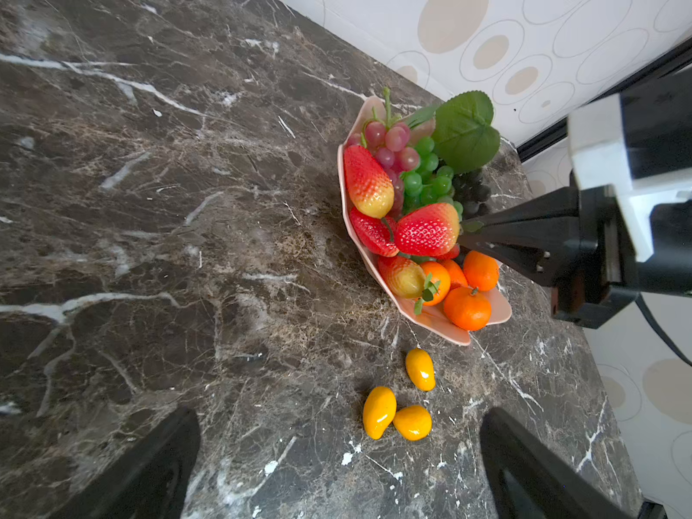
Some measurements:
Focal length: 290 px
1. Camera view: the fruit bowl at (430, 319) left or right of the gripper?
I'd say right.
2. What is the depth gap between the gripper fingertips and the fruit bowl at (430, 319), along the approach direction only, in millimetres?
Approx. 154 millimetres.
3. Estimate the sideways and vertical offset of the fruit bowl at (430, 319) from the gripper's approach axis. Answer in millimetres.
The gripper should go 87 millimetres to the right and 79 millimetres down.
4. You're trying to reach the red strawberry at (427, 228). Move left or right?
The answer is right.
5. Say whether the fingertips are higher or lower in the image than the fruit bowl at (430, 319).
The fingertips are lower in the image.
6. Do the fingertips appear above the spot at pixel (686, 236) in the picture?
No.
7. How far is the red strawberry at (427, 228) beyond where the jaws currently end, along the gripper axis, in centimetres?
That'd be 14.2 centimetres.
